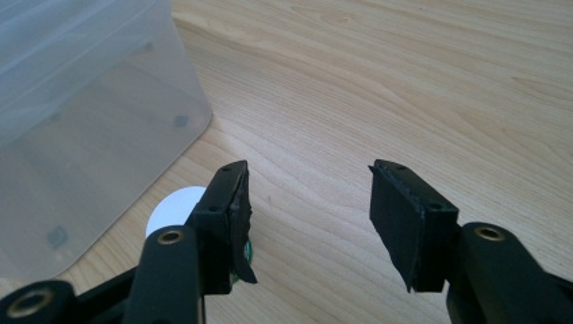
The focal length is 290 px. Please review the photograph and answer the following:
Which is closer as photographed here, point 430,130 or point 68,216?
point 68,216

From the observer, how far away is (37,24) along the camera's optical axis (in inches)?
4.74

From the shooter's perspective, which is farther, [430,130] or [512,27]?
[512,27]

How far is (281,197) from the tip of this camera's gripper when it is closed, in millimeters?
87

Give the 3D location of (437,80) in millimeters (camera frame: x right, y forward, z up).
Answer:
(122, 237, 66)

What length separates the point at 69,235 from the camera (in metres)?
0.176

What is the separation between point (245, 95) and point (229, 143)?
0.169 ft

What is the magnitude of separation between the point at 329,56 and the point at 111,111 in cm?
18.5

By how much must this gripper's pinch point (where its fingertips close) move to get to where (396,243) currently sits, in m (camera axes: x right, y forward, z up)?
(0.023, -0.029, -0.017)

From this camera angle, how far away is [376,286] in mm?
162

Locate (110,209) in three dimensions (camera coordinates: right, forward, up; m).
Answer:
(-0.116, 0.193, -0.032)

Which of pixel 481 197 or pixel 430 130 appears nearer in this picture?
pixel 481 197

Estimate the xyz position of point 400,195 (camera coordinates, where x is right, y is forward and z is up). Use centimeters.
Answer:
(3.2, 8.1, -0.9)

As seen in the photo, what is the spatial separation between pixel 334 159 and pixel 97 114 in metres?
0.146

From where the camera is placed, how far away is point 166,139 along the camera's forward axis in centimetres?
20.6

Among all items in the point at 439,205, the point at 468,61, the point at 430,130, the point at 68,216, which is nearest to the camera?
the point at 439,205

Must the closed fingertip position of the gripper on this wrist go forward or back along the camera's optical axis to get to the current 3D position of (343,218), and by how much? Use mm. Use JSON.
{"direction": "forward", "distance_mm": 73}

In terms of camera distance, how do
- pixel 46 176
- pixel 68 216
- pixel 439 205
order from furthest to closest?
pixel 68 216 > pixel 46 176 > pixel 439 205

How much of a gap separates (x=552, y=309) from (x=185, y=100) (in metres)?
0.206

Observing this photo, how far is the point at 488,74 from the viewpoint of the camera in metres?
0.234

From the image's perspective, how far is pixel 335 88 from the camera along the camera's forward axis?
0.245 m

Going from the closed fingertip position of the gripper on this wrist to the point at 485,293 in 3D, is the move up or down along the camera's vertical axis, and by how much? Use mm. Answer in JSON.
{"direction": "down", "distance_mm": 18}

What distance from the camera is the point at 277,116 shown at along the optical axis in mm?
235

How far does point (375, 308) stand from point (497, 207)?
98 millimetres

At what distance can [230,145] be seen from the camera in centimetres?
22.6

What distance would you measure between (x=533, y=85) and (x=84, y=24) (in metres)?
0.294

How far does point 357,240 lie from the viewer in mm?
176
